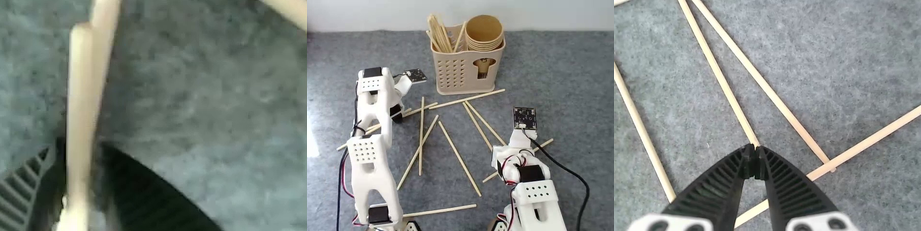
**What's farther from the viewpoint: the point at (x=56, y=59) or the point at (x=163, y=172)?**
The point at (x=163, y=172)

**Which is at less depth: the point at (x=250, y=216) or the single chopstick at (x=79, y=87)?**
The single chopstick at (x=79, y=87)

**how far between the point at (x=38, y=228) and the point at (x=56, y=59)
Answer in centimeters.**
3.7 cm

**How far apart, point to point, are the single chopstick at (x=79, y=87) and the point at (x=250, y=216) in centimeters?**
6.4 cm

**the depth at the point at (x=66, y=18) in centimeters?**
9.6 cm

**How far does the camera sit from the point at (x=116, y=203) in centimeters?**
10.4 cm

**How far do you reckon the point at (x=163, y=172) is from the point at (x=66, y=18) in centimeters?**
4.9 cm

